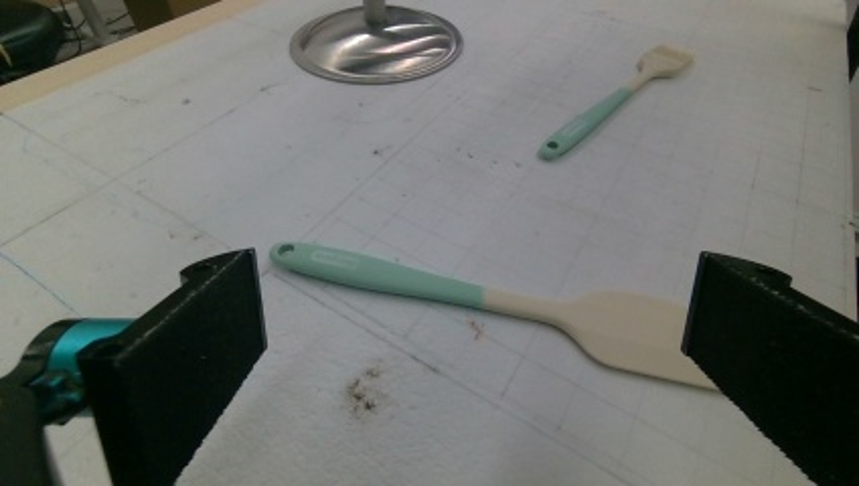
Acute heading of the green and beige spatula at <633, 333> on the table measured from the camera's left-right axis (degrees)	12
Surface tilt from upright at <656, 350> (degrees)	88
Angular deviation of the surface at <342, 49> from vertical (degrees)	87
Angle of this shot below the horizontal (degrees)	48
